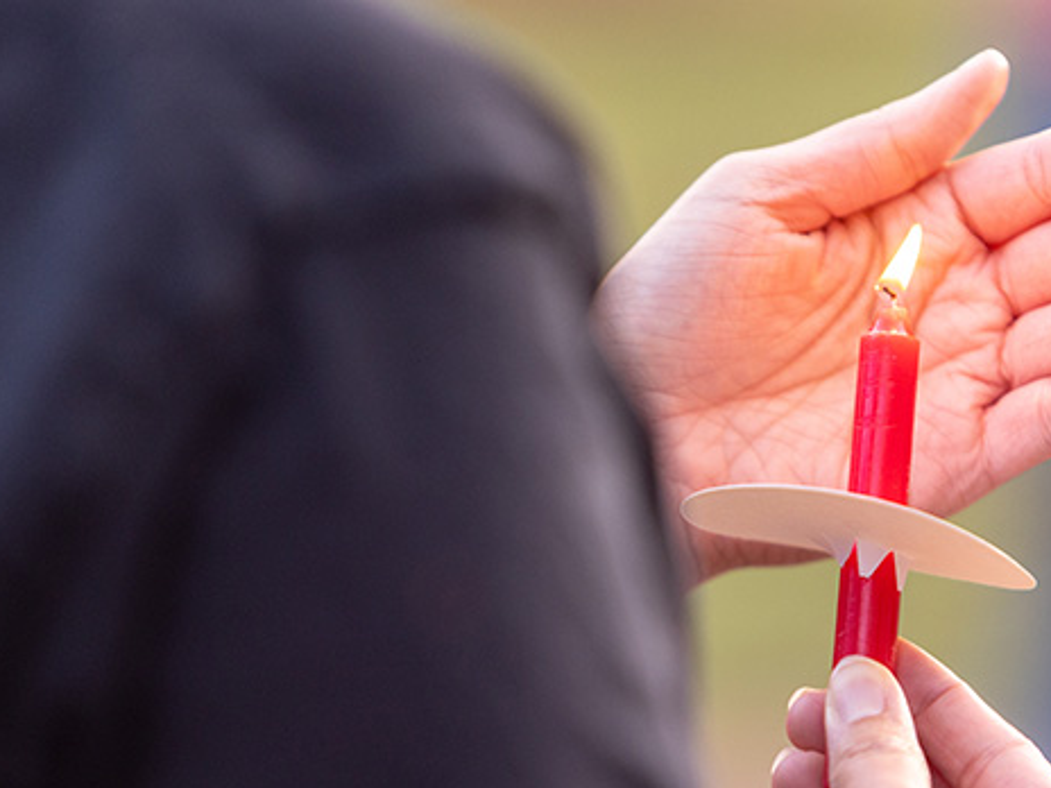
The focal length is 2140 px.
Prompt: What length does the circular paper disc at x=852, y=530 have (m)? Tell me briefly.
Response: Best guess, 0.082 m.

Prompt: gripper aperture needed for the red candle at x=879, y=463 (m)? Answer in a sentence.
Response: It measures about 0.015 m.

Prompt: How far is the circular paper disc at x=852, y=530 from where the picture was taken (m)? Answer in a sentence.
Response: That's 0.491 m.

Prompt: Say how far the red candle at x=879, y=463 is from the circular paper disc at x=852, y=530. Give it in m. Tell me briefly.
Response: approx 0.022 m

